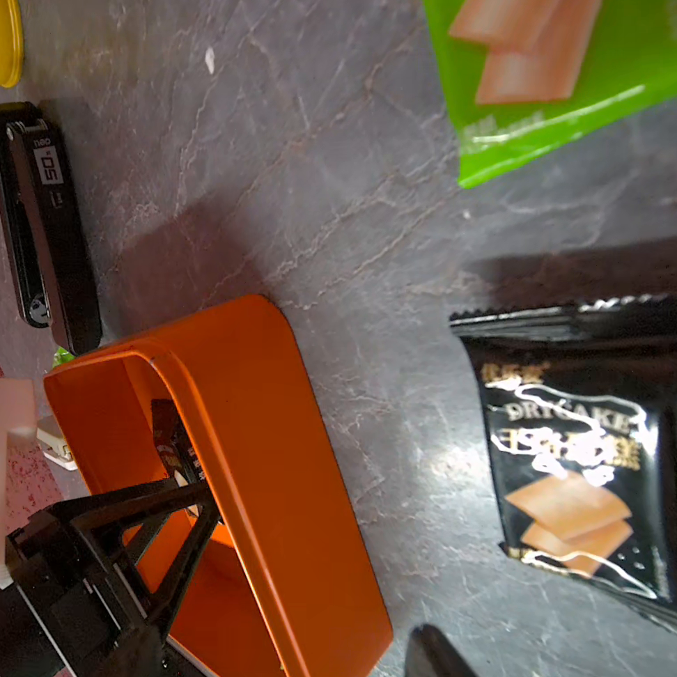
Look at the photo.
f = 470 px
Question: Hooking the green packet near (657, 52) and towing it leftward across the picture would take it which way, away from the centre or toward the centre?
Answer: toward the centre

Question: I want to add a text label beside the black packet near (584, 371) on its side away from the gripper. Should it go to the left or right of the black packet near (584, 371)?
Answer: right

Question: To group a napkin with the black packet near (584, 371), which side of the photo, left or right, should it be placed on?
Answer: right

